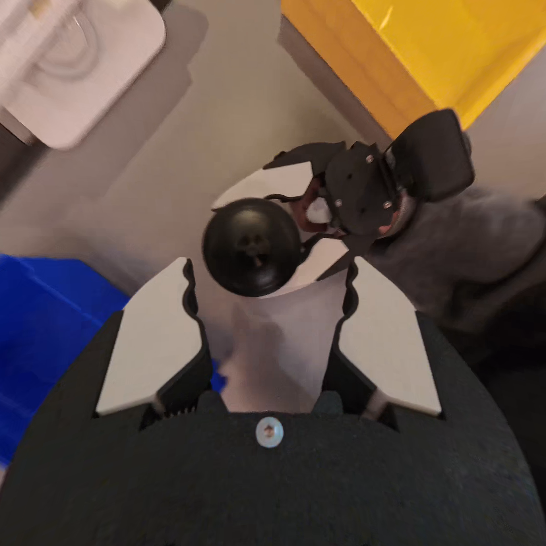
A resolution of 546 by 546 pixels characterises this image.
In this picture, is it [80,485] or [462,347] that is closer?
[80,485]

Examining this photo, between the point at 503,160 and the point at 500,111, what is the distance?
0.232 feet

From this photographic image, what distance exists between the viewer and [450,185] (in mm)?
118

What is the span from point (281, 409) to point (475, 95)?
545mm

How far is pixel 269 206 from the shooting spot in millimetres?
142

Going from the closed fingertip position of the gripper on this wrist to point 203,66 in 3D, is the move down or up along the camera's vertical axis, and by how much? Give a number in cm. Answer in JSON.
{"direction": "up", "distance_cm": 26.8}

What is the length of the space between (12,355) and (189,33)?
525 mm

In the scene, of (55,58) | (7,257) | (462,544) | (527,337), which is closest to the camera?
(462,544)

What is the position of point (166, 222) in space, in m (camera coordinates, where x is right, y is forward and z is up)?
(-0.156, 0.337, 0.074)

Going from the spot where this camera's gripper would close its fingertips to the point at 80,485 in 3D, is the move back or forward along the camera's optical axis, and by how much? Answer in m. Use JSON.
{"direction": "back", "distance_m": 0.100}

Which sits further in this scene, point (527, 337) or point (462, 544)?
point (527, 337)

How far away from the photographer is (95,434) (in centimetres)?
5.2

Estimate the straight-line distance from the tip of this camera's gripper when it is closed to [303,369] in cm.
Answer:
30.6

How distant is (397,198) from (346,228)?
0.05 m

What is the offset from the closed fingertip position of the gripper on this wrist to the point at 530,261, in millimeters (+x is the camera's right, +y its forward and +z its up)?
(325, 144, 5)

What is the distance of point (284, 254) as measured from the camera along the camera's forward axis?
0.14m

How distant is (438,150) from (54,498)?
177 mm

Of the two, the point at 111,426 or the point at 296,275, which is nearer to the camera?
the point at 111,426

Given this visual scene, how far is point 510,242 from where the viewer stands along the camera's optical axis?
0.28m

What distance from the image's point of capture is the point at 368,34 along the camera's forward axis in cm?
23.3

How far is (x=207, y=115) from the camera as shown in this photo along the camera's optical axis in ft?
1.04

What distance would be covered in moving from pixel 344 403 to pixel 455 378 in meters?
0.03

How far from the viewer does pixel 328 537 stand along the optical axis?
0.04m

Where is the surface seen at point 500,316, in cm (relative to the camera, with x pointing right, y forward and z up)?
(34.8, 35.0, -6.7)

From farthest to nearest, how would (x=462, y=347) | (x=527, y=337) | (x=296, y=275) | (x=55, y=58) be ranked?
(x=462, y=347), (x=527, y=337), (x=55, y=58), (x=296, y=275)

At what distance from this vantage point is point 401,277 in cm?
35.1

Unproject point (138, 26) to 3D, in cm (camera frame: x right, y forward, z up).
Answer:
(-17.2, 29.2, 31.5)
